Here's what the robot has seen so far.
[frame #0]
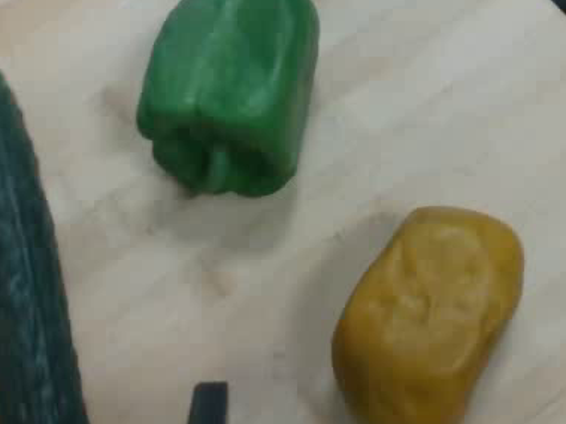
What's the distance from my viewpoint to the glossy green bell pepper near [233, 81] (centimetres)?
35.2 cm
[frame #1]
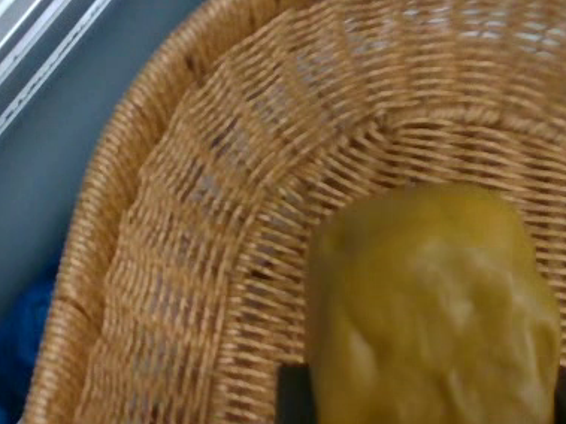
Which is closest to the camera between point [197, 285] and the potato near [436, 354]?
the potato near [436, 354]
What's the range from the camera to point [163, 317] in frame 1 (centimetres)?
31.2 cm
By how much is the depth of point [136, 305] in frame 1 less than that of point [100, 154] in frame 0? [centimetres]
10.2 cm
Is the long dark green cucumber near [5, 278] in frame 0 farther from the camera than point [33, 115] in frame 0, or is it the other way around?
point [33, 115] in frame 0
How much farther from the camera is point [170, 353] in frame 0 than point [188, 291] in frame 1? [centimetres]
5.3 cm
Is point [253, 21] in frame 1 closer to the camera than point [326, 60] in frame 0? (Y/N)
Y
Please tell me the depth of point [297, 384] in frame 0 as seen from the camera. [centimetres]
36.3 cm
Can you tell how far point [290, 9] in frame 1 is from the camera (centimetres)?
32.9 cm
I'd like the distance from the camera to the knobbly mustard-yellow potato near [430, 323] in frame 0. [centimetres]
32.6 cm
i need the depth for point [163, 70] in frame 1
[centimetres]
30.5 cm
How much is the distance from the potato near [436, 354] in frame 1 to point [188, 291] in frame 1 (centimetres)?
18.1 cm
